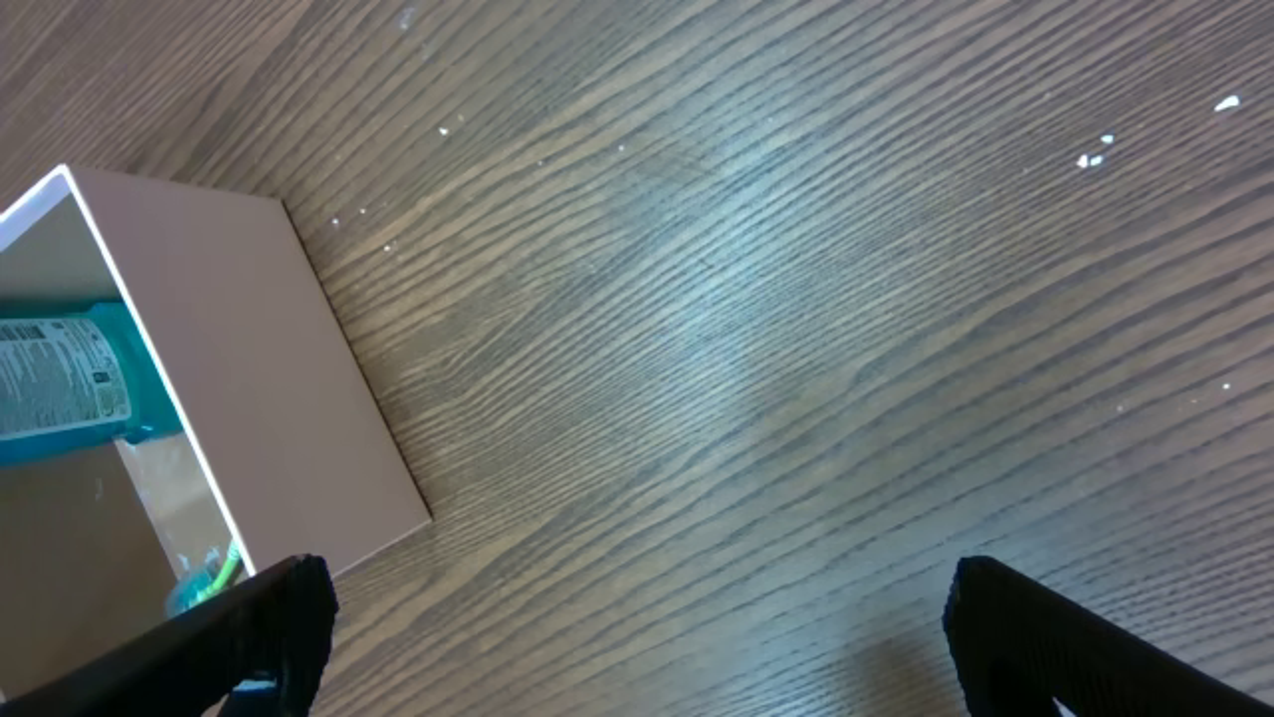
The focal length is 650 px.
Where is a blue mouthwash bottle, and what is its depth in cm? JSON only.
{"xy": [82, 387], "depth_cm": 30.5}
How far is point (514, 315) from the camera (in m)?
0.304
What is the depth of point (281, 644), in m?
0.083
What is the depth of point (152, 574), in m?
0.372
